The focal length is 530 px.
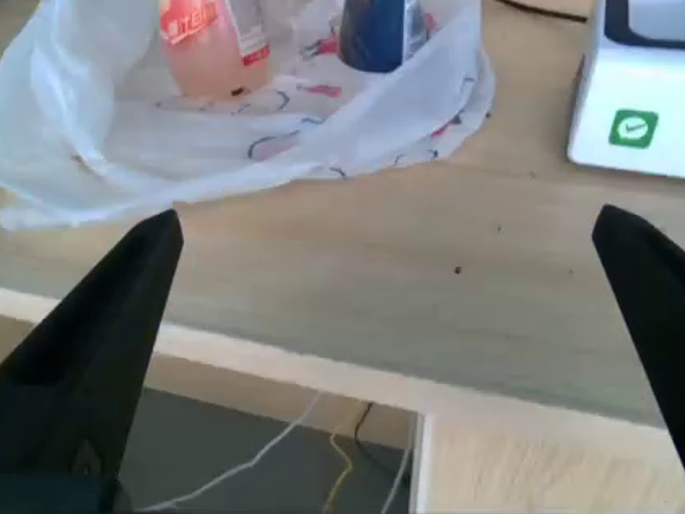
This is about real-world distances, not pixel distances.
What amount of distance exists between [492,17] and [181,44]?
256 mm

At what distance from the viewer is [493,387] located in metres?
0.178

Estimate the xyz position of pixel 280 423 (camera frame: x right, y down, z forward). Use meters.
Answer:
(-0.138, 0.377, 1.215)

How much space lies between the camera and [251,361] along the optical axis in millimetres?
199

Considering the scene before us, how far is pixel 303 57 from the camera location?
398mm

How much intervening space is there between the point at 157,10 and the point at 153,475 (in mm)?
1061

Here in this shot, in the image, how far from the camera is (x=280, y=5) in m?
0.416

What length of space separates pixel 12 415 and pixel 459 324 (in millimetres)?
155

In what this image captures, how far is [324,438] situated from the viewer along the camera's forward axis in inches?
46.47

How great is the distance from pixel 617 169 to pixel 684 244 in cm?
5.7

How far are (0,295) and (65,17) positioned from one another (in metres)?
0.168

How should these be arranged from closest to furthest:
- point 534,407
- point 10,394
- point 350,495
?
point 10,394
point 534,407
point 350,495

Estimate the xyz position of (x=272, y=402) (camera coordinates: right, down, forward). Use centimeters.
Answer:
(-15.4, 32.3, 119.2)

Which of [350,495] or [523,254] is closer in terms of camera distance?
[523,254]

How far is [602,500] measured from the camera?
20.1cm

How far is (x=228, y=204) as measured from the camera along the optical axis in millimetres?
257

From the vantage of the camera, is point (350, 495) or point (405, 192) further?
point (350, 495)

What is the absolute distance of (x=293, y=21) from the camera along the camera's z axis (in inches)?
16.54

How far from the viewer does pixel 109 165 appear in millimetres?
239

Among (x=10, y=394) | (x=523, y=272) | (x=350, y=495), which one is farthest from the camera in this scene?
(x=350, y=495)

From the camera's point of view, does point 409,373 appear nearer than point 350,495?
Yes

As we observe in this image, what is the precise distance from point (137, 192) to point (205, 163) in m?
0.044

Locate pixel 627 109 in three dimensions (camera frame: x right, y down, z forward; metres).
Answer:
(0.135, -0.070, 0.247)
